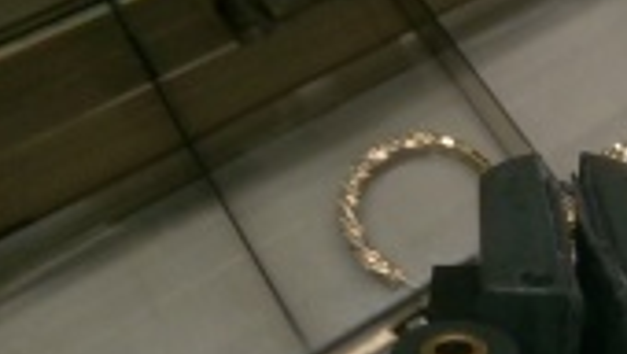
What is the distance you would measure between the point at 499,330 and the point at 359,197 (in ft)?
0.479

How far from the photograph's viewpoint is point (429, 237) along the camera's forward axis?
0.688ft

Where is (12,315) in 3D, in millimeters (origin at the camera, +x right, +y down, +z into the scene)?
(-72, 34, 217)

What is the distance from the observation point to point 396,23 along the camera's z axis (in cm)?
22.6

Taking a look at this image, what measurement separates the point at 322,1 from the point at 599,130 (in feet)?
0.287

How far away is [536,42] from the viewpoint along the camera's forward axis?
0.758 ft

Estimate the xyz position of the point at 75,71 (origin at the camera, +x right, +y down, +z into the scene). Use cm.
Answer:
(-4.8, -2.2, 18.1)

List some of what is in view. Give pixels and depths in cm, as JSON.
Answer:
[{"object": "open drawer", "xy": [252, 271], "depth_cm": 21.3}]

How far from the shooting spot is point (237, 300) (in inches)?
8.28

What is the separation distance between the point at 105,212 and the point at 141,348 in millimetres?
38

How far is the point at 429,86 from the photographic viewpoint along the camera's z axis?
22.8cm

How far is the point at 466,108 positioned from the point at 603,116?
0.128ft

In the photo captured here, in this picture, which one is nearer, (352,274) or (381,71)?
(352,274)

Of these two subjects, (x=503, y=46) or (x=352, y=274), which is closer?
(x=352, y=274)

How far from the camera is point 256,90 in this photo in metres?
0.226

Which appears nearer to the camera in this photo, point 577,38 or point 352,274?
point 352,274

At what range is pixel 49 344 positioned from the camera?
0.212 m

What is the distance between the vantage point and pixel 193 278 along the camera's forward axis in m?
0.215
